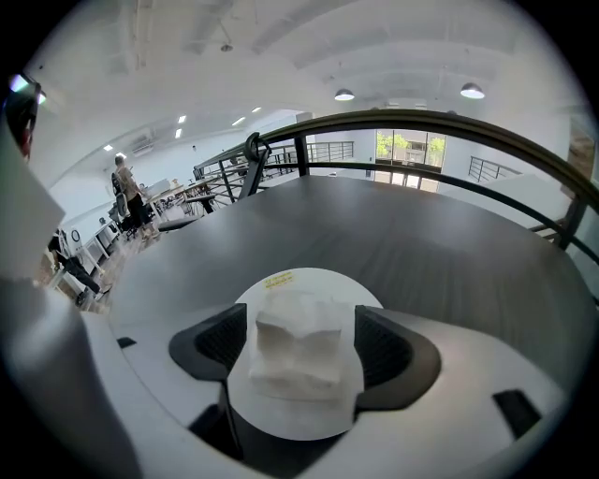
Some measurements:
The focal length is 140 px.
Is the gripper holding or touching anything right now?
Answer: There's a white, blocky item between the two black fingers, but I can't tell for sure whether they're touching it.
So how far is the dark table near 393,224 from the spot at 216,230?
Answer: Looks like 39 cm.
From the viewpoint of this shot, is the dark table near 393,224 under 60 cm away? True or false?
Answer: True.
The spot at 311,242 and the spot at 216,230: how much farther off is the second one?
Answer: Around 7 cm, I think.
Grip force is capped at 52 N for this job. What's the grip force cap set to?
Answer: 52 N
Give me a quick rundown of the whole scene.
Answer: It's a fisheye view over a dark tabletop, with a pale blocky item between two black gripper fingers at the bottom. Behind the table there's a black railing and a bright, white-walled open space with hanging lamps and windows. On the left, there are desks and a person standing.
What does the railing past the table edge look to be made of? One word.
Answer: Metal
